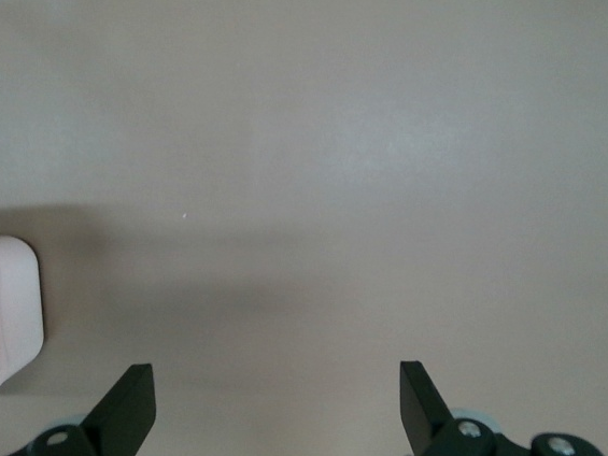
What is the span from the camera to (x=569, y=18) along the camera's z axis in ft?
1.781

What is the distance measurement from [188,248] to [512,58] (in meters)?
0.523

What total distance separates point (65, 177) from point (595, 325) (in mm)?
796

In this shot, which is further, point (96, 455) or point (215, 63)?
point (215, 63)

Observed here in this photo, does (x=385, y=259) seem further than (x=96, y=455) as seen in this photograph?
Yes

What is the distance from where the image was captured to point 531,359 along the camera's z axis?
0.604 metres

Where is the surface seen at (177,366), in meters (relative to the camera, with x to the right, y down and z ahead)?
(-0.192, 0.209, 0.632)

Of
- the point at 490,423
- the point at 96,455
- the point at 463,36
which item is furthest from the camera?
the point at 490,423

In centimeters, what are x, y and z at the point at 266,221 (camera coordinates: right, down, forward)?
(-5.4, -1.0, 59.8)

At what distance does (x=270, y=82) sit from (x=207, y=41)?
0.105 metres

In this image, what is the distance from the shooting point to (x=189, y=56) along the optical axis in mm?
573

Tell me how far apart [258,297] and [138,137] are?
28.9cm

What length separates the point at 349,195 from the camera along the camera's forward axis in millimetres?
587

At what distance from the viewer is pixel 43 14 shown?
1.889 ft

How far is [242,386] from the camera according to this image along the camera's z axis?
63.1 cm

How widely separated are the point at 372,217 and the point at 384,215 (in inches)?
0.66

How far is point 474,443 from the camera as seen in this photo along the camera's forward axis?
100 millimetres

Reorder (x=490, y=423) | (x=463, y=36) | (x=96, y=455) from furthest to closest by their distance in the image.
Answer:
1. (x=490, y=423)
2. (x=463, y=36)
3. (x=96, y=455)

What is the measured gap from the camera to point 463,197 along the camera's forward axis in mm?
580

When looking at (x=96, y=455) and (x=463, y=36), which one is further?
(x=463, y=36)

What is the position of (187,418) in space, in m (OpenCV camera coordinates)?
(-0.178, 0.293, 0.642)

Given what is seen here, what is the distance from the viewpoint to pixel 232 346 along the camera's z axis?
24.56 inches

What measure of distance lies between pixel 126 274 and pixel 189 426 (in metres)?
0.253
